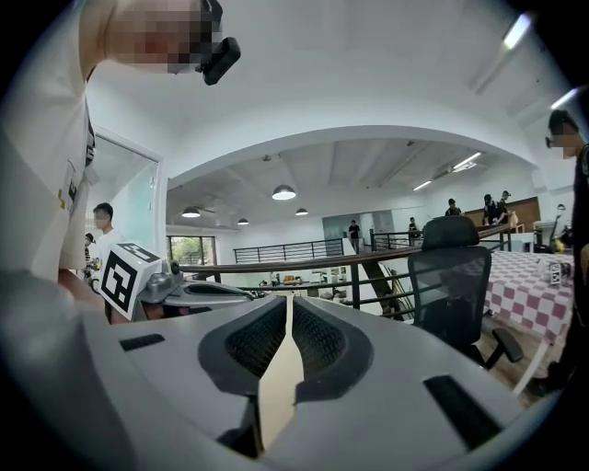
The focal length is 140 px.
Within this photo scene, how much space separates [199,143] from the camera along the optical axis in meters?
1.374

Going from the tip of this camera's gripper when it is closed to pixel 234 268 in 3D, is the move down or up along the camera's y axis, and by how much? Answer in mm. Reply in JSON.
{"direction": "down", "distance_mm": 308}

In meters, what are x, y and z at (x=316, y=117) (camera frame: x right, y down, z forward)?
(0.233, -1.105, 1.110)

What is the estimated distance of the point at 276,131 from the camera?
3.869 feet

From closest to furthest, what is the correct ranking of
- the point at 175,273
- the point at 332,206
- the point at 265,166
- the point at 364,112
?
1. the point at 175,273
2. the point at 364,112
3. the point at 265,166
4. the point at 332,206

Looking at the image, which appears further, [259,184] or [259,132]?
[259,184]

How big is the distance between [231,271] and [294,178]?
4.776 m

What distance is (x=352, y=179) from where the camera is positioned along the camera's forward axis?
5607 mm

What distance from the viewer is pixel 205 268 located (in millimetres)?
1385

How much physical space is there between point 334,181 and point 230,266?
5.783m

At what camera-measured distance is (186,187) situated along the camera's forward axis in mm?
3883

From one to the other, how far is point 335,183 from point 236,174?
424.2cm

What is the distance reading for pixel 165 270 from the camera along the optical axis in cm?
15.4

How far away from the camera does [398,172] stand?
4.317 m

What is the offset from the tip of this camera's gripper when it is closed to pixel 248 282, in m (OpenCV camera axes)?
(-2.413, 2.823, 7.310)

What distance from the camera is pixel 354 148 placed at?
347.2 centimetres

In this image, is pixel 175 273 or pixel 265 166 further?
pixel 265 166

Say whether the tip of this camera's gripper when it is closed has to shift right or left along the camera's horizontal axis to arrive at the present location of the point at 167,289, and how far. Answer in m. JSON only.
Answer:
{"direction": "left", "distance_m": 0.161}

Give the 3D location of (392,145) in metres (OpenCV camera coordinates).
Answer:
(2.895, -2.483, 3.118)

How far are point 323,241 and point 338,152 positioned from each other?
4.173 m

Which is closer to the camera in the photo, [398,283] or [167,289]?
[167,289]

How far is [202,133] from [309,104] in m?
1.333

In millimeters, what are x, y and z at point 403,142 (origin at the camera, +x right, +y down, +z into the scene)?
(3125, -2518, 2873)

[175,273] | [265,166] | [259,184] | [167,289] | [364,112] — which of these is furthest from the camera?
[259,184]

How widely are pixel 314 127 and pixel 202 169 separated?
1.355 metres

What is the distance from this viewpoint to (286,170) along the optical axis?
451.9cm

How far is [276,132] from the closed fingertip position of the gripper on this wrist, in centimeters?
148.0
